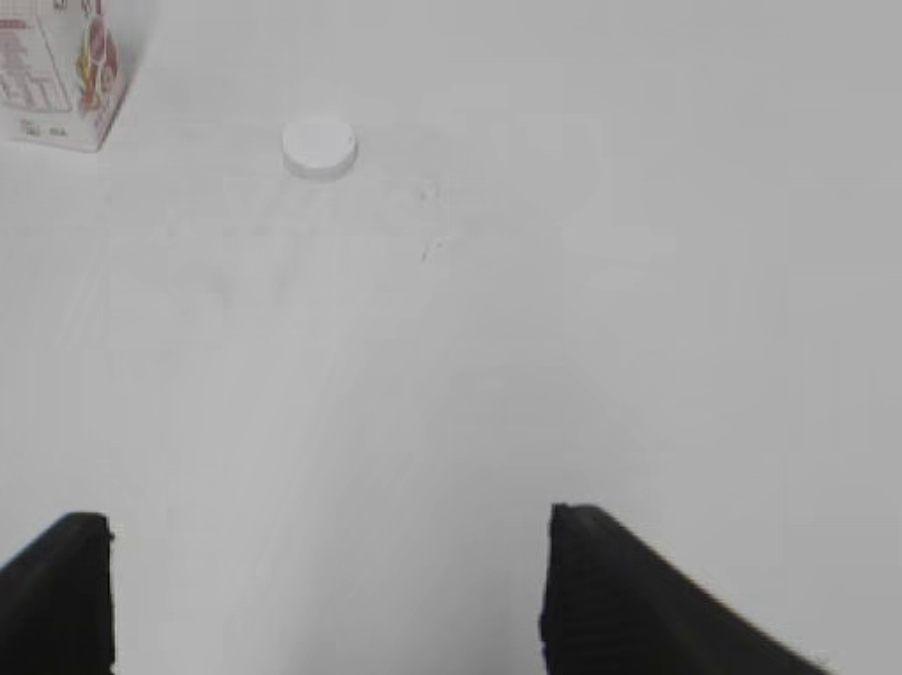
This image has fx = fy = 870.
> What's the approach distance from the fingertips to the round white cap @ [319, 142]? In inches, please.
Around 15.1 inches
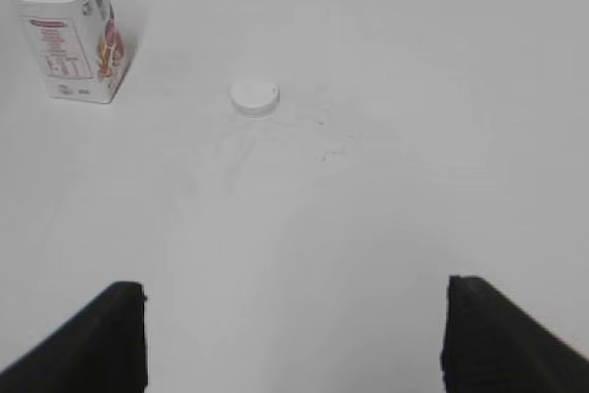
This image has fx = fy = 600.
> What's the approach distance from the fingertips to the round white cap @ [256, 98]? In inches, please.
Around 15.1 inches
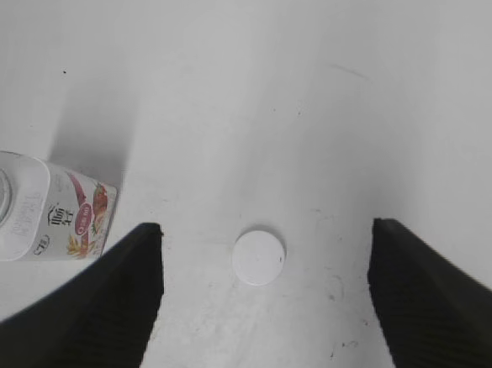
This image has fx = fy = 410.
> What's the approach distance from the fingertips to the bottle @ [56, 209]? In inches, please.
Around 4.0 inches
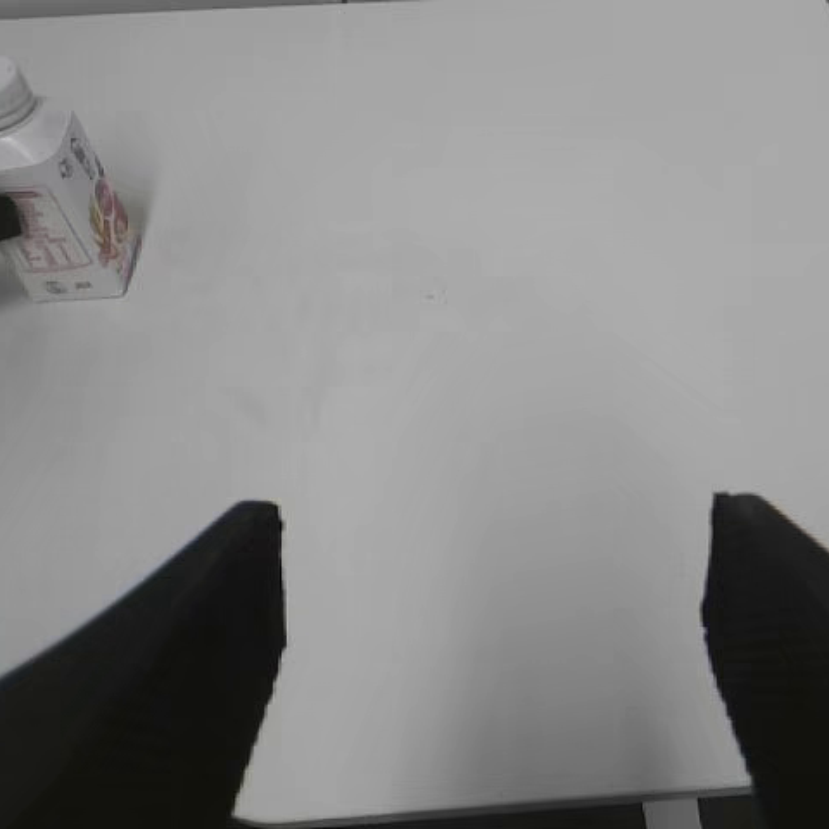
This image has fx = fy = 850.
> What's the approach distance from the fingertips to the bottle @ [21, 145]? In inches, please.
Around 12.5 inches
